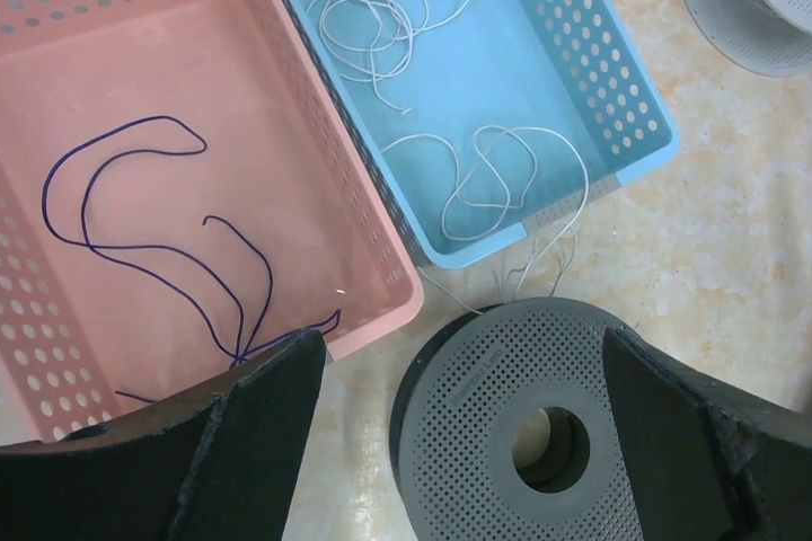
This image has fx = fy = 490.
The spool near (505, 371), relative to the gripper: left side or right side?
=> It's right for the spool near (505, 371).
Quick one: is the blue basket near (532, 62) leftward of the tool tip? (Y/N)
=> N
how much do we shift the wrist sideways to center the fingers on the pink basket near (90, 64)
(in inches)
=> 10.2 inches left.
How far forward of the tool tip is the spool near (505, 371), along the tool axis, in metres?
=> Approx. 0.072 metres.
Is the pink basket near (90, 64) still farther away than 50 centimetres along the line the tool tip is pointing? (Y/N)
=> N
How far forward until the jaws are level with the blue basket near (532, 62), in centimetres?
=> 32.9 centimetres.
